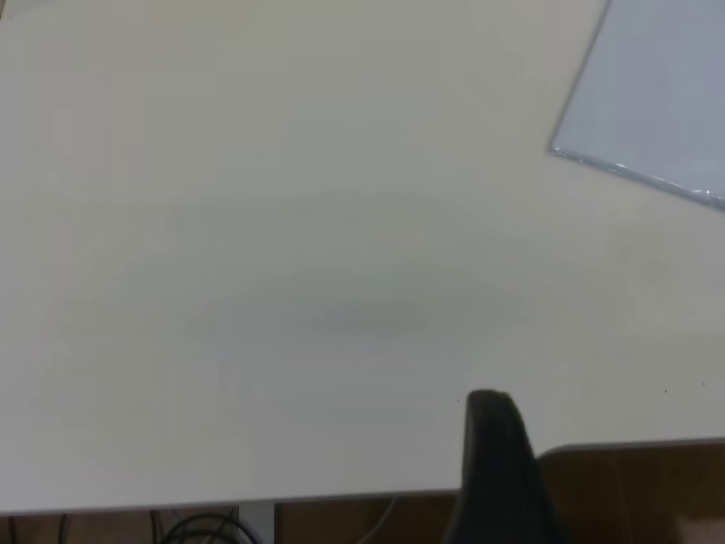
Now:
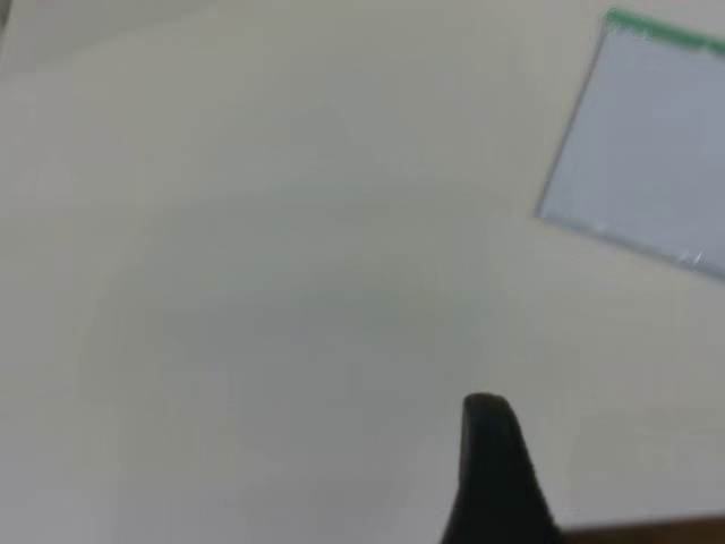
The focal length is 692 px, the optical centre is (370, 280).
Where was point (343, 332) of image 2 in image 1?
[347, 267]
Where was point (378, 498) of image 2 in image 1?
[379, 426]
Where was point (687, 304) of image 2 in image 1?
[694, 244]
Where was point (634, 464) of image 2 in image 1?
[637, 398]
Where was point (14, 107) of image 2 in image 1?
[23, 44]
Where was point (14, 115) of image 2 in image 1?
[23, 51]
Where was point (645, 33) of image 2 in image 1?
out of view
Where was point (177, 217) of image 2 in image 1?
[183, 152]
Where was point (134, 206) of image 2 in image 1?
[140, 141]
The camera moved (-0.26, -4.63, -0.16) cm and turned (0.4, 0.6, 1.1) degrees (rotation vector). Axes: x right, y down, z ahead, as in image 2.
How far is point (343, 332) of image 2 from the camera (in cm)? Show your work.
Same point in image 1: (347, 267)
Lens distortion: small
Corrected for the turn = (347, 267) rotated by (-0.4, -0.6, -1.1) degrees = (340, 272)
Disparity in y = 272 - 332 = -60 px
Pixels from centre = 272 - 280 = -8 px
Depth = (focal length · move down - pixels from centre · move ahead) / disparity = (692 · (-4.63) - (-8) · (-0.16)) / (-60) = (-3203.96 - 1.28) / (-60) = -3205.24 / (-60) = 53.4 cm
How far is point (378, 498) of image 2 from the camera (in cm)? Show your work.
Same point in image 1: (379, 426)
Lens distortion: small
Corrected for the turn = (379, 426) rotated by (-0.4, -0.6, -1.1) degrees = (375, 431)
Disparity in y = 431 - 498 = -67 px
Pixels from centre = 431 - 280 = 151 px
Depth = (focal length · move down - pixels from centre · move ahead) / disparity = (692 · (-4.63) - 151 · (-0.16)) / (-67) = (-3203.96 - (-24.16)) / (-67) = -3179.8 / (-67) = 47.5 cm
